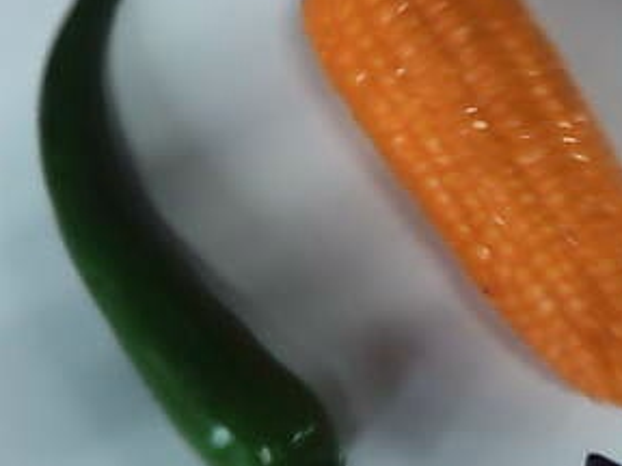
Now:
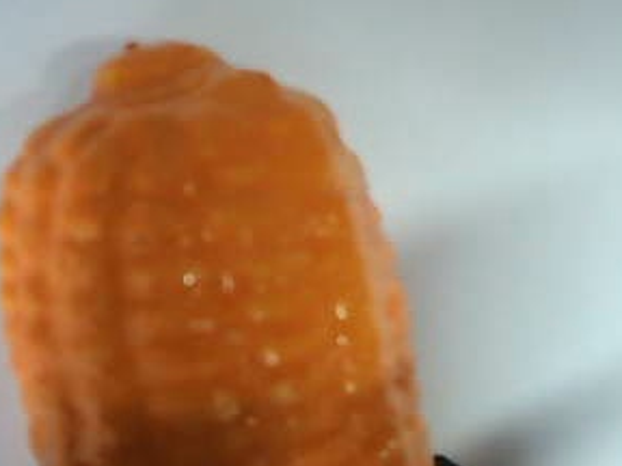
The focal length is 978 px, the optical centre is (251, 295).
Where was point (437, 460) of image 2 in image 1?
on the gripper
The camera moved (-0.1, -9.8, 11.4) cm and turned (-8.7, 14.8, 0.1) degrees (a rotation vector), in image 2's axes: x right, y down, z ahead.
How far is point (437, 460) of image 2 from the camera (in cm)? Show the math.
Same point in image 1: it moves with the camera, so can't triangulate
Estimated depth ≈ 13.0 cm
